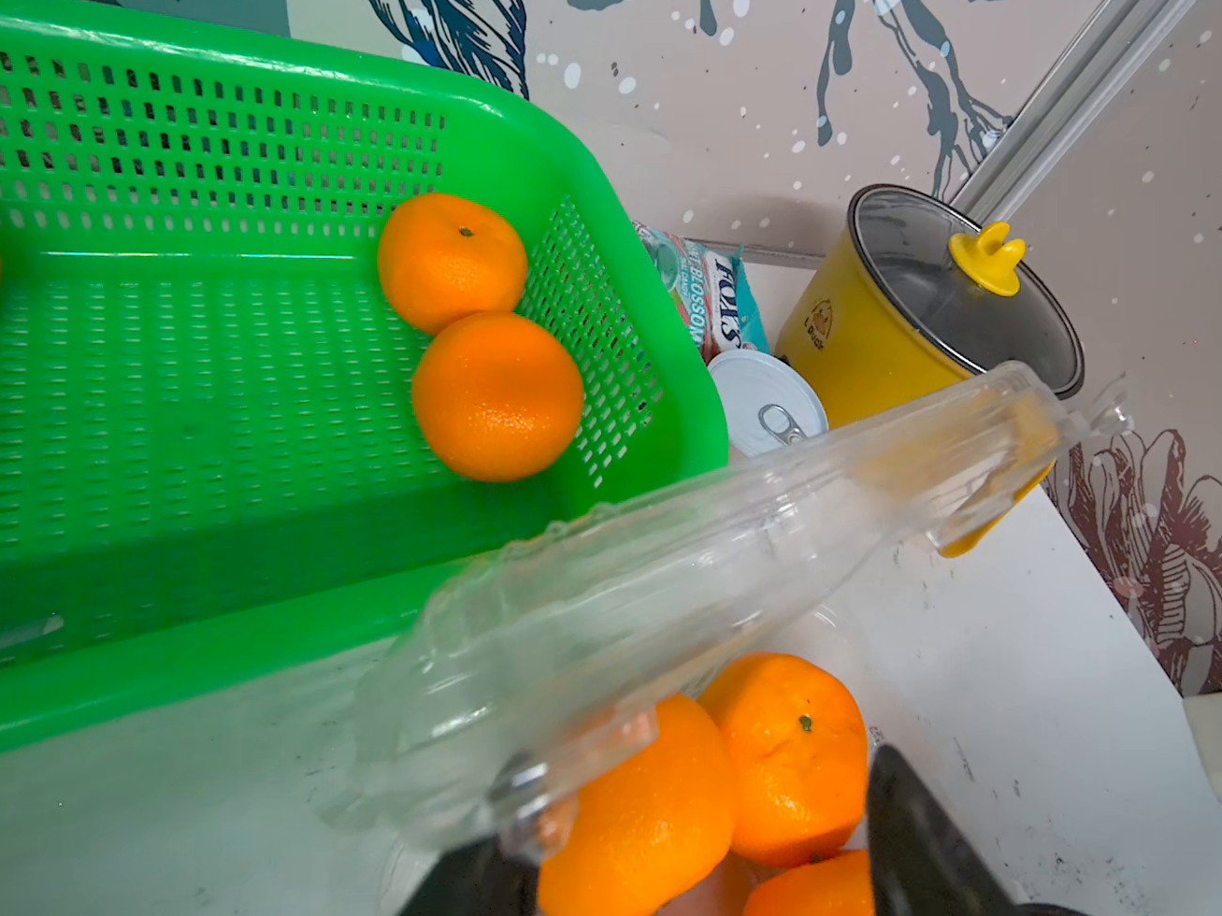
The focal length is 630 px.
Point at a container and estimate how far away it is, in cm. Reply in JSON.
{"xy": [900, 326], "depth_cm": 33.8}
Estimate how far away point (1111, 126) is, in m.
0.532
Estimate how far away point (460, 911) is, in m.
0.066
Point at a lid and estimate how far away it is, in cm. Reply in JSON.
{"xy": [981, 326], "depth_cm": 34.8}
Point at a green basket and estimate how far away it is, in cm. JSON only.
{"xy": [177, 513], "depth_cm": 24.6}
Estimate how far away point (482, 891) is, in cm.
7.0
